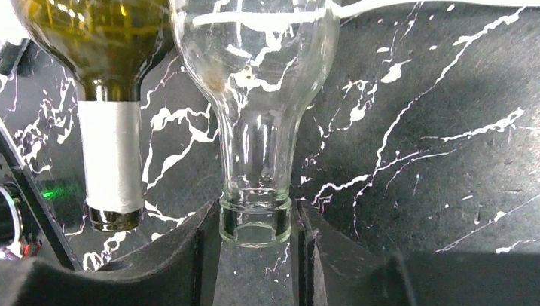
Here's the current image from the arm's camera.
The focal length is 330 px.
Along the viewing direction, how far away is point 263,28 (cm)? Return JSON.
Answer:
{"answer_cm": 11}
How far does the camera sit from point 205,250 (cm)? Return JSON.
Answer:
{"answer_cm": 10}
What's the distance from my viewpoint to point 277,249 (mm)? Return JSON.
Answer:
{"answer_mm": 180}
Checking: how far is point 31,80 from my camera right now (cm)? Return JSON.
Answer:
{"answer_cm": 31}
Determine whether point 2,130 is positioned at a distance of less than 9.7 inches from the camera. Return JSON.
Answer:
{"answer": false}
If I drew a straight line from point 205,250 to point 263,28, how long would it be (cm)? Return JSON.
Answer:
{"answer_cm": 7}
